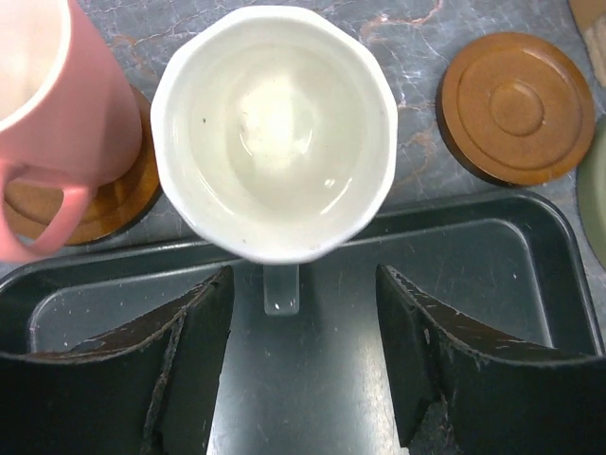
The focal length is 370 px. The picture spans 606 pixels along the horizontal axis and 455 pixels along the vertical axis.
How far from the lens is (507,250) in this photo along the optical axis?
0.244 m

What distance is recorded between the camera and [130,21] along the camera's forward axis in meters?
0.246

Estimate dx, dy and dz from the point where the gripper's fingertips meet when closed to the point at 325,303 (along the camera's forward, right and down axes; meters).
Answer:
(0.080, 0.012, 0.027)

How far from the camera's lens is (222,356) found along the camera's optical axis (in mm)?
130

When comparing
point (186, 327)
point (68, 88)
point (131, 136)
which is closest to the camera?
point (186, 327)

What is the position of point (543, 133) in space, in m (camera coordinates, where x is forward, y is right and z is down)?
(0.251, 0.160, -0.065)

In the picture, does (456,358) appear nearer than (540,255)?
Yes

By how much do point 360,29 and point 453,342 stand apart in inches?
9.73

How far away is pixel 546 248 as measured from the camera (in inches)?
9.30

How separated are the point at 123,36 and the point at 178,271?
0.529ft

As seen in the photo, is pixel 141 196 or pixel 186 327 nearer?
pixel 186 327

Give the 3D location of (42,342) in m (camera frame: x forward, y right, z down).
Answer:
(0.212, -0.154, 0.066)

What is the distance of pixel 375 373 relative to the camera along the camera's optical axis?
22.5 cm

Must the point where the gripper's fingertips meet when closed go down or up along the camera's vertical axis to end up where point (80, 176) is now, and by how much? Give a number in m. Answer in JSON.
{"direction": "up", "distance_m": 0.045}

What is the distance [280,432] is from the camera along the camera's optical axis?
0.708 feet

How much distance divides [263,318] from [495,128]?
0.647 feet

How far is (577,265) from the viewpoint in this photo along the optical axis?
0.729ft

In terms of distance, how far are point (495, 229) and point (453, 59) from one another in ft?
0.408

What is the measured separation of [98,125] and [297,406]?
182mm

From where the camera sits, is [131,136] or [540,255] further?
[540,255]

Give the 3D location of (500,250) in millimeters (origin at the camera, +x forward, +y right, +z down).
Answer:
(244, 127, 15)

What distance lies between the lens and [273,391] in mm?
219

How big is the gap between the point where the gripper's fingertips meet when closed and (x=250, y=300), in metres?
0.087

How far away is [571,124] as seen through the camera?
0.252 meters

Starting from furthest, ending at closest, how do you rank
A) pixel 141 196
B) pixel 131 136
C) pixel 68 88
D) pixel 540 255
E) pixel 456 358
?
1. pixel 540 255
2. pixel 141 196
3. pixel 131 136
4. pixel 68 88
5. pixel 456 358

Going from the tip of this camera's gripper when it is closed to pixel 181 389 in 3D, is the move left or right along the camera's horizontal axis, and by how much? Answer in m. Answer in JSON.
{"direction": "left", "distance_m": 0.029}

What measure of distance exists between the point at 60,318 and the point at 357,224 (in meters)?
0.192
